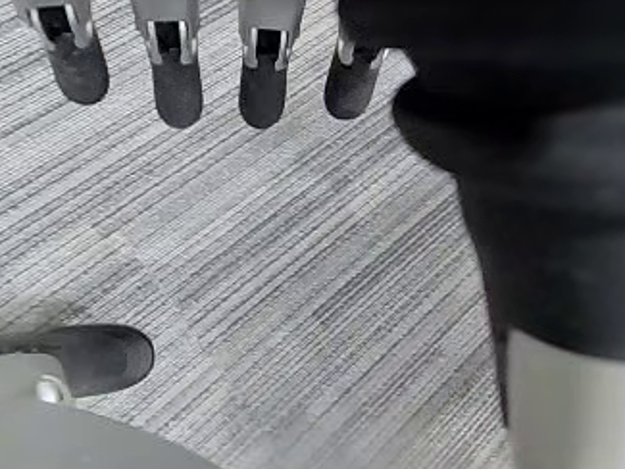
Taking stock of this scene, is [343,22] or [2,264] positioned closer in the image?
[343,22]

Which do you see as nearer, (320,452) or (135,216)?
(135,216)

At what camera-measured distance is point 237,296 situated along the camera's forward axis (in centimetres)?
61.1

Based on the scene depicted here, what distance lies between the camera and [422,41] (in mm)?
63

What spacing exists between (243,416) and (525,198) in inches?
22.97

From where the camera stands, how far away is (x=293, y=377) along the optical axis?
2.079ft

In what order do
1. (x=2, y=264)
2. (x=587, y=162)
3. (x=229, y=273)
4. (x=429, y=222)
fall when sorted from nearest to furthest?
(x=587, y=162) < (x=2, y=264) < (x=229, y=273) < (x=429, y=222)

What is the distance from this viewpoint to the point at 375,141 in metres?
0.686

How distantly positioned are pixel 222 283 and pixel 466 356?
0.311m

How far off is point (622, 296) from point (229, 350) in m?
0.561

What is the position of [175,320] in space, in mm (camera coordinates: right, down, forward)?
(-134, 83, 583)

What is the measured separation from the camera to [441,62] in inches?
2.51

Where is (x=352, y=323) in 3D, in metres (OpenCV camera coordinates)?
(0.042, 0.097, 0.666)

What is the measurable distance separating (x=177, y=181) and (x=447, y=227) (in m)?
0.327

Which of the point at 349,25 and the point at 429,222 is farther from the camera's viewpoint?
the point at 429,222

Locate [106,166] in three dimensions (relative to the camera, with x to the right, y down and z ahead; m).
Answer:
(-0.195, -0.065, 0.553)

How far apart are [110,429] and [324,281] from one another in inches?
18.04

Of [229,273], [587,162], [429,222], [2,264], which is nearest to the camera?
[587,162]

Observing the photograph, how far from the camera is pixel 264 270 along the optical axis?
0.624m

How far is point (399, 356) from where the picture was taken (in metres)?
0.689

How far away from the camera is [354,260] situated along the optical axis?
26.39 inches

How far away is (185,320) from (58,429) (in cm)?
38.7

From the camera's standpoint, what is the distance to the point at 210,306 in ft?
1.964
